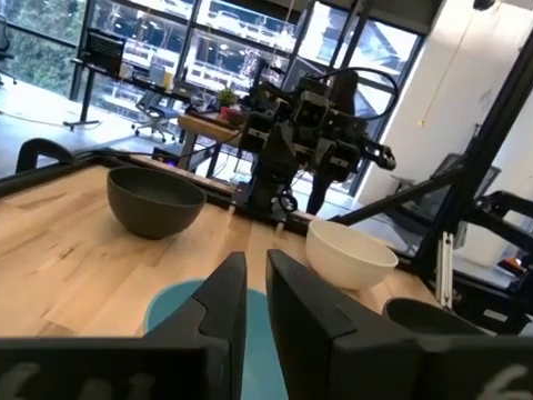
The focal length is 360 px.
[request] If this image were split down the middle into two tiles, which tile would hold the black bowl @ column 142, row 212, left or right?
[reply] left
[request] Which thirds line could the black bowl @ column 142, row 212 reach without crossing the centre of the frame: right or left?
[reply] left
